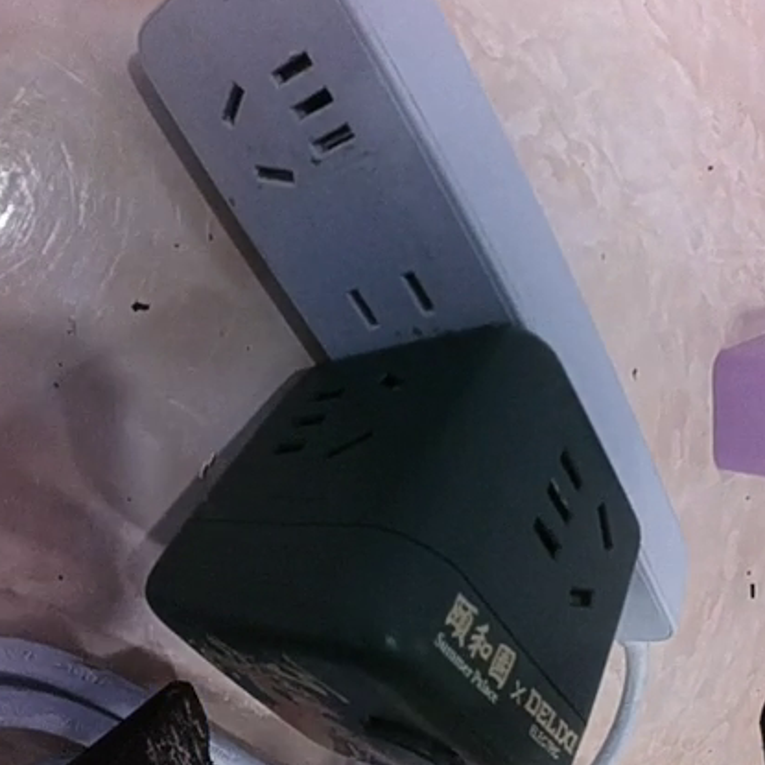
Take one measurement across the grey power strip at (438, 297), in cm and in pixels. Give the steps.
Real span: about 4.5 cm
Opposite edges: (344, 355), (550, 229)
Apparent span = sqrt((550 - 344)^2 + (355 - 229)^2) = 241 px
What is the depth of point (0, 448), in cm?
9.1
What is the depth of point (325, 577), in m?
0.072
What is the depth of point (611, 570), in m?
0.104
